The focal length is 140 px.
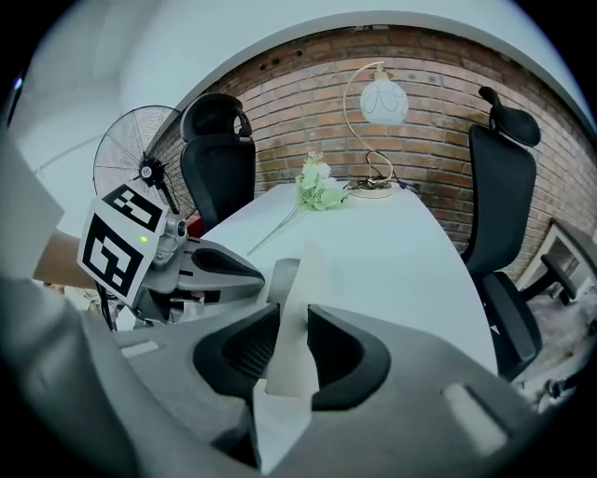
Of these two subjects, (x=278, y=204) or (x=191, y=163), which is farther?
(x=278, y=204)

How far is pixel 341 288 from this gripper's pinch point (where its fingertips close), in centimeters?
9.9

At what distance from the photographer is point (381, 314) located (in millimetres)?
137

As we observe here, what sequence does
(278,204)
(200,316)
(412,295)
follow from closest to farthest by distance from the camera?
(412,295) < (200,316) < (278,204)

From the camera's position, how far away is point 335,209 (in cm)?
36.7

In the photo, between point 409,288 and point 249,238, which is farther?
point 249,238

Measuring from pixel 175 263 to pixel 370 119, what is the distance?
508mm

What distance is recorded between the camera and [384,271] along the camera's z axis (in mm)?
184

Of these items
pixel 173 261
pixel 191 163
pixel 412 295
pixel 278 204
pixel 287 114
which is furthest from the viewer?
pixel 287 114

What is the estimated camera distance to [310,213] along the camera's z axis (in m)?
0.37

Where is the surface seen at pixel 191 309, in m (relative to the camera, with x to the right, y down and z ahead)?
(-0.165, 0.114, 0.177)

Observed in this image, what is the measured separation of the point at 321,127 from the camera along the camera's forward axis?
52.9 cm

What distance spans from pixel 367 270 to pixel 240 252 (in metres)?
0.24

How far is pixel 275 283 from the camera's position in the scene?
0.641ft

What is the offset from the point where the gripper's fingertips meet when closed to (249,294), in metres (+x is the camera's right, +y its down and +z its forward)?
(-0.052, 0.019, 0.057)

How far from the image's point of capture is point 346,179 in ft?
2.04

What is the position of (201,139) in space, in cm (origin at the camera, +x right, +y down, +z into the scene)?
(-24.9, -25.3, 28.1)

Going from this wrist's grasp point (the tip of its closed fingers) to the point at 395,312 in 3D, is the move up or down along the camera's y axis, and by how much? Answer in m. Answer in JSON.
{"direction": "down", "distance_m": 0.035}

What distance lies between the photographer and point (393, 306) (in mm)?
140

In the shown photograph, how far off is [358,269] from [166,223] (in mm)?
246

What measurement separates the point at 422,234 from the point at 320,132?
0.58 m

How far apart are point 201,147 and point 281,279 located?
378mm

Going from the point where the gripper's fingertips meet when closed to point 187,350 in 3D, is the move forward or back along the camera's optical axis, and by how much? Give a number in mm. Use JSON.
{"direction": "back", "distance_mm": 65}

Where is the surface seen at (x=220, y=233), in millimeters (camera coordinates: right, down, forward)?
(-212, -8, 365)

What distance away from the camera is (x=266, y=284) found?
200 mm

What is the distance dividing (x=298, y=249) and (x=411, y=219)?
270 mm
